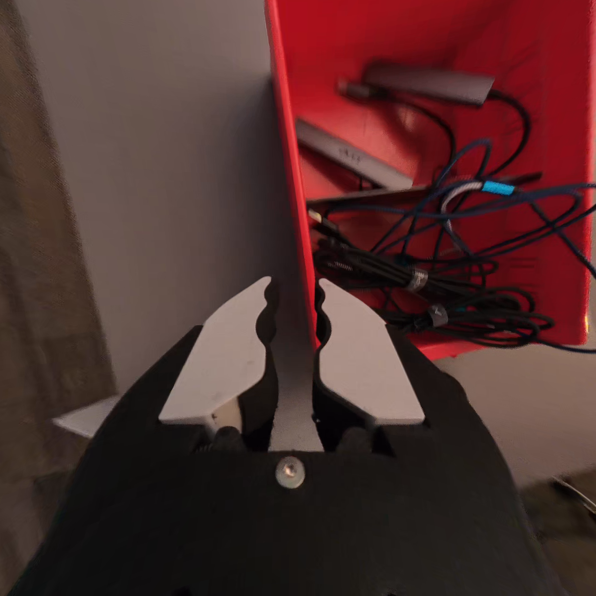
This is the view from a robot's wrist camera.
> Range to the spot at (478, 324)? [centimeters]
Estimated at 20.4 cm.
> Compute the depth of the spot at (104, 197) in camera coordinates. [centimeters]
22.1 cm.
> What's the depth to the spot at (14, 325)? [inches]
33.7 in from the camera.
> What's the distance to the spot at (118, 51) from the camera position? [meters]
Approximately 0.207 m.
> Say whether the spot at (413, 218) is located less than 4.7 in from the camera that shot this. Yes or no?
No
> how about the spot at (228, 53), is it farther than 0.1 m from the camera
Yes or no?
Yes
